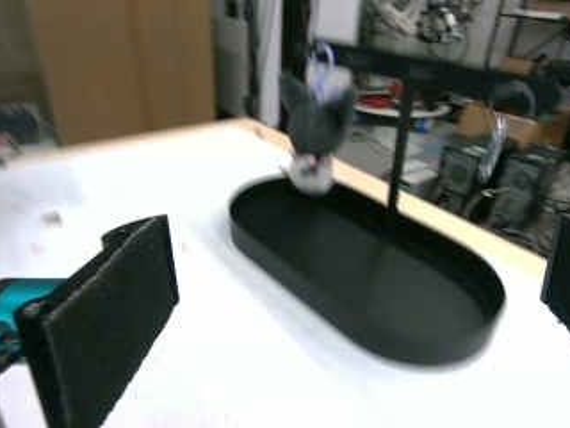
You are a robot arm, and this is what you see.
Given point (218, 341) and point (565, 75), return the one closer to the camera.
point (218, 341)
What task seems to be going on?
Hanging or removing items on a stand
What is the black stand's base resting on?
The black stand's base is resting on a white tabletop.
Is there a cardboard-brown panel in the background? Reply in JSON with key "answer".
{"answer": "yes"}
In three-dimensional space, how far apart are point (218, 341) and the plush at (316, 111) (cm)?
roughly 24.1 centimetres
